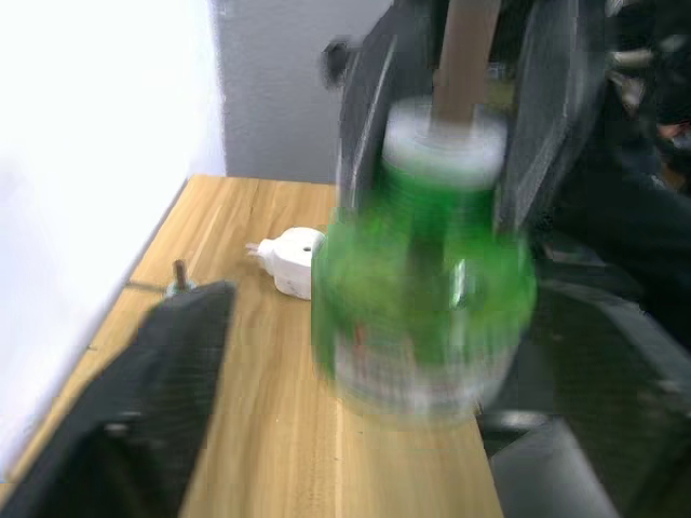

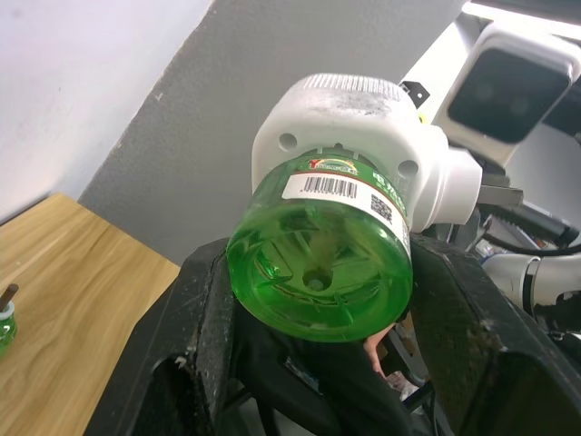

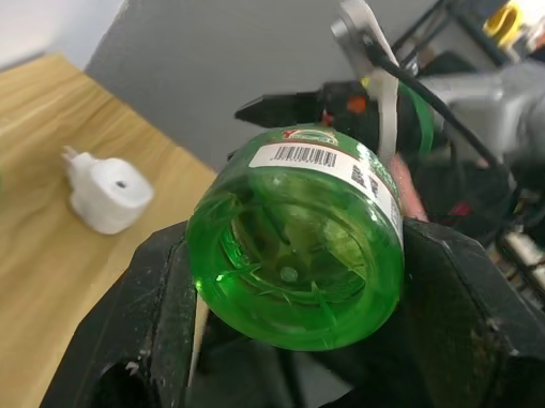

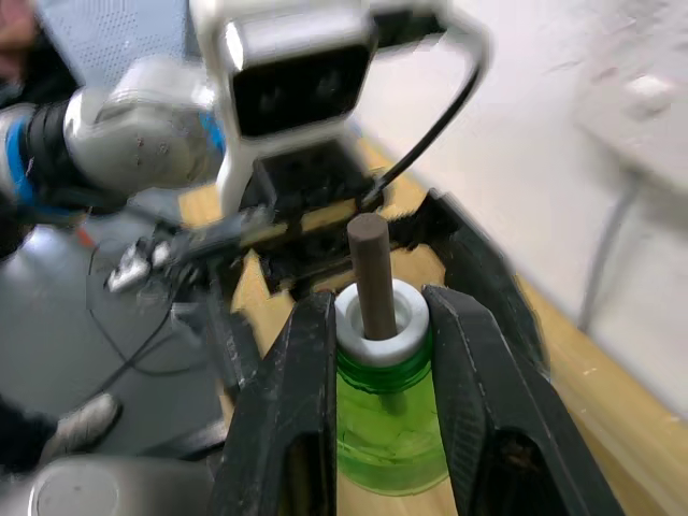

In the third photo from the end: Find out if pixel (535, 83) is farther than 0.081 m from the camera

Yes

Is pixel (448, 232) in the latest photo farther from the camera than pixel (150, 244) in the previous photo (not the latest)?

Yes

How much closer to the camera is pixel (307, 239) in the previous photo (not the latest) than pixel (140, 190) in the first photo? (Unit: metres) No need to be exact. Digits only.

0.33

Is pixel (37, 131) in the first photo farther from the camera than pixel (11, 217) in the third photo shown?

No

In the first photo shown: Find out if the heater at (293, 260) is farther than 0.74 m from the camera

No

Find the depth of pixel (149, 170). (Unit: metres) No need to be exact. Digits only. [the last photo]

0.23

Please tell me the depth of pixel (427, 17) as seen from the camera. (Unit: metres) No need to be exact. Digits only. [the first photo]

0.09

